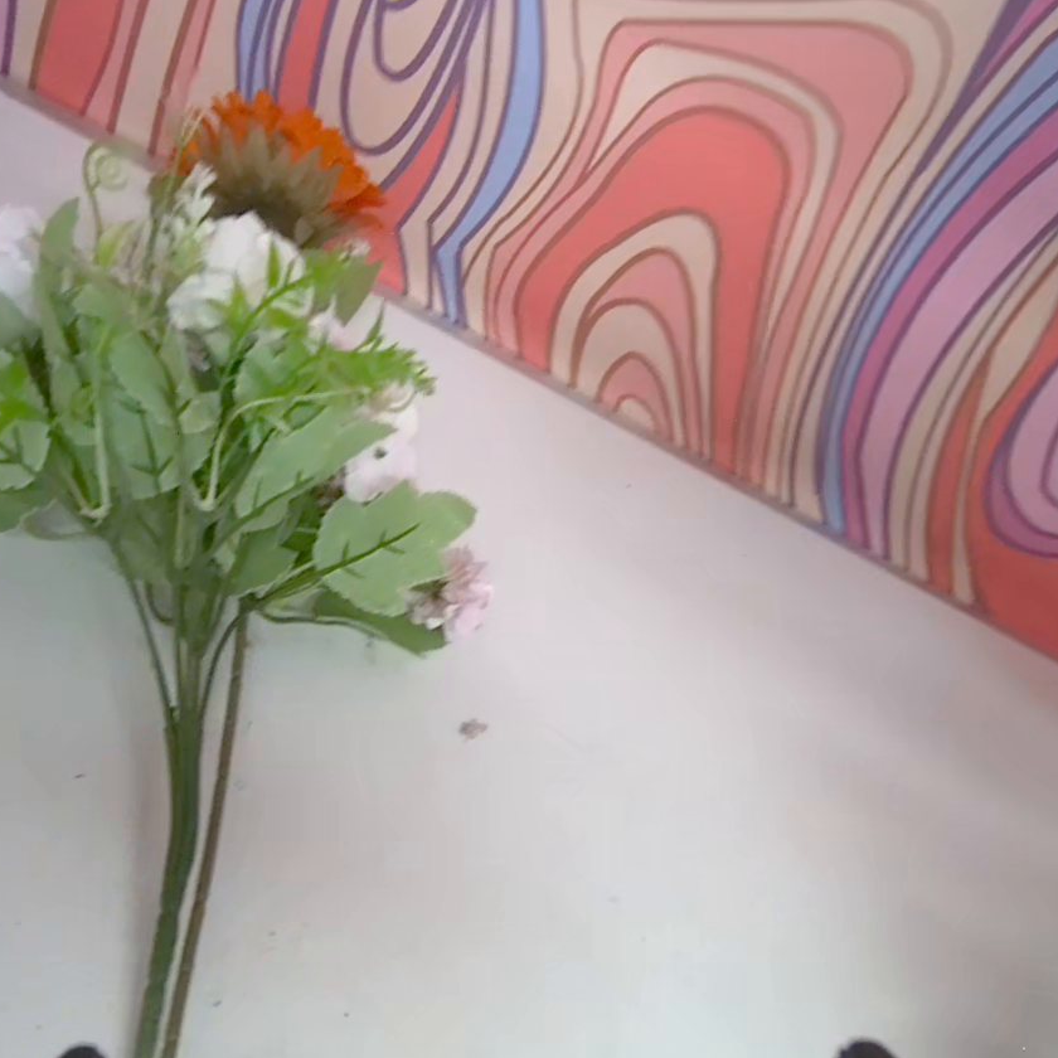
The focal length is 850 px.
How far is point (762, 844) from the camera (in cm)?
38.1
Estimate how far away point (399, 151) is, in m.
0.452
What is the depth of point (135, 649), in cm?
29.8
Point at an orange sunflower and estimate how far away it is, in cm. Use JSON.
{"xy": [284, 165], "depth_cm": 38.4}
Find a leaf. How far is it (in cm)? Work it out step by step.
Position in the image: (384, 538)
Endpoints: (351, 601), (415, 488)
Apparent size = sqrt((415 - 351)**2 + (601 - 488)**2) = 130 px
Physical size ~ 4.7 cm
Depth = focal length * physical size / apparent size = 850 * 4.7 / 130 = 30.7 cm
